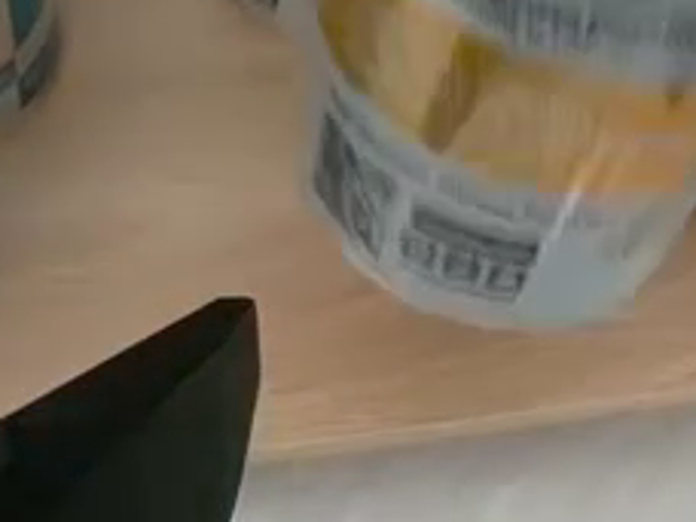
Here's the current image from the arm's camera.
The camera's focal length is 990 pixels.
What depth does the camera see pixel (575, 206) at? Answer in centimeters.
roughly 11.4 cm
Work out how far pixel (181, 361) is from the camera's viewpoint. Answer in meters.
roughly 0.090 m
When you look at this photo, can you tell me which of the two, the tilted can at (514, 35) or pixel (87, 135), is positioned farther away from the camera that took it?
pixel (87, 135)
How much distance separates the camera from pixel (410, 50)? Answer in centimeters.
roughly 10.6 cm
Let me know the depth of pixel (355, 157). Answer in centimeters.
roughly 12.3 cm
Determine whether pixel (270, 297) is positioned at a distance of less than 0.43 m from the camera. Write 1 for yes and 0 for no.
1
